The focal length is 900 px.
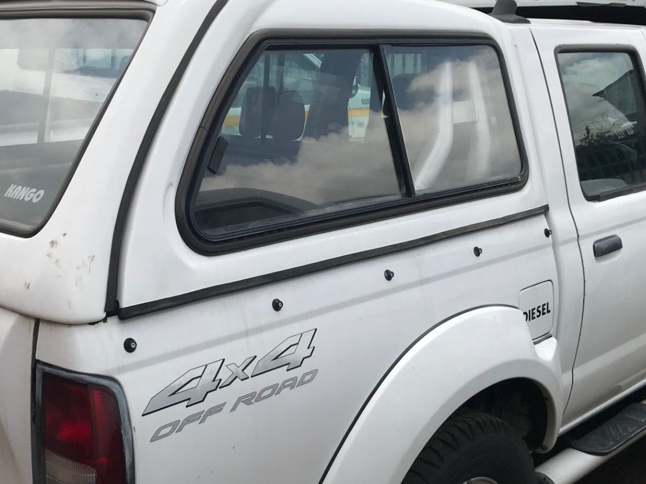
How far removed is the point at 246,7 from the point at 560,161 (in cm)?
133

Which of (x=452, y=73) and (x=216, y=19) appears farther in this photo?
(x=452, y=73)

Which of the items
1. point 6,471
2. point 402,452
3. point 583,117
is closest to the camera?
point 6,471

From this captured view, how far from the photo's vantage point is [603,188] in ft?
10.3

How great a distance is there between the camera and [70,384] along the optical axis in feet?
5.53

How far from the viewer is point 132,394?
1701 millimetres

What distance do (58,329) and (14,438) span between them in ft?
0.90

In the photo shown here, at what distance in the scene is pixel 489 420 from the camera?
2.52 meters

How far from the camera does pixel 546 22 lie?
3.20m

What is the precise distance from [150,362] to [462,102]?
4.50 feet

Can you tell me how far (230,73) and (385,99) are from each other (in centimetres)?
57

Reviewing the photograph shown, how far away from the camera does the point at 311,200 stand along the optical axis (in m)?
2.19

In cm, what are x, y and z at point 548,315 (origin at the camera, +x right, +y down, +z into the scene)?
(68, 22, 281)

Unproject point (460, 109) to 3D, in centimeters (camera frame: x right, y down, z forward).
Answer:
(40, -39, 269)

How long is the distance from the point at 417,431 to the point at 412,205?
1.93ft

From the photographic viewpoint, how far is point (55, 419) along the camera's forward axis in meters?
1.72

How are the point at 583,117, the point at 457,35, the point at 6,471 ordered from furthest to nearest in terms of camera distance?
1. the point at 583,117
2. the point at 457,35
3. the point at 6,471

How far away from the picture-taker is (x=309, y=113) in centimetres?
229

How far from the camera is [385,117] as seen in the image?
2420 mm

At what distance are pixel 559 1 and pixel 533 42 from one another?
0.45 m

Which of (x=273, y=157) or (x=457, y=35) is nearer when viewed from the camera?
(x=273, y=157)

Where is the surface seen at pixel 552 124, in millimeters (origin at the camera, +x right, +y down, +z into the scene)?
(724, -372, 2945)

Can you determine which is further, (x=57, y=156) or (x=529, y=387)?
(x=529, y=387)
